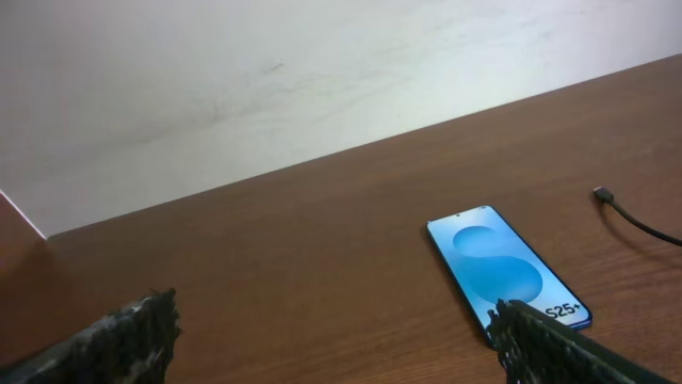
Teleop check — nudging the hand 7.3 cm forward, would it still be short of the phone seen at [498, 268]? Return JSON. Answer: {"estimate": true}
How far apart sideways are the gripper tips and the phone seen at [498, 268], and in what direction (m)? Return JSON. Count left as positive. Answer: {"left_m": -0.135}
